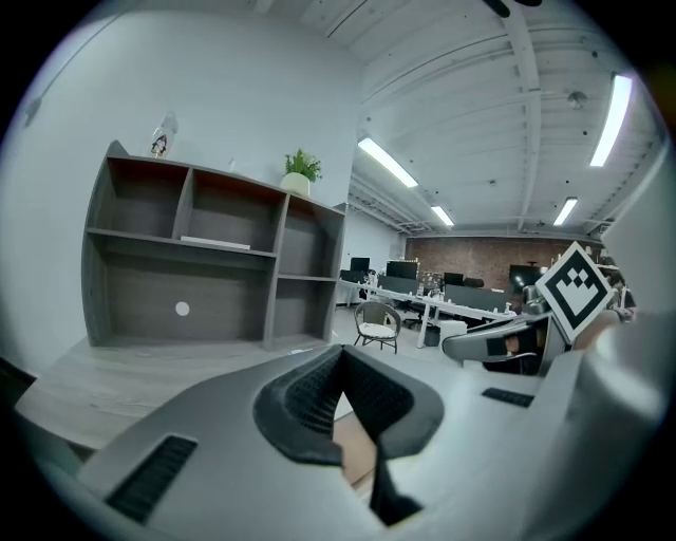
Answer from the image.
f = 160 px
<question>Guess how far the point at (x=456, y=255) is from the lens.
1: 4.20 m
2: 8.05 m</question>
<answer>1</answer>
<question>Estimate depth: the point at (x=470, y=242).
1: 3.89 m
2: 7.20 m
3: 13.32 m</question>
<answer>1</answer>
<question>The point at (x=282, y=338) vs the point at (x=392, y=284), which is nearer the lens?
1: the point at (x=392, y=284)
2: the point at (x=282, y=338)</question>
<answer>2</answer>
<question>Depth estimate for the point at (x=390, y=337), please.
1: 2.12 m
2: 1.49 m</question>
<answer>2</answer>
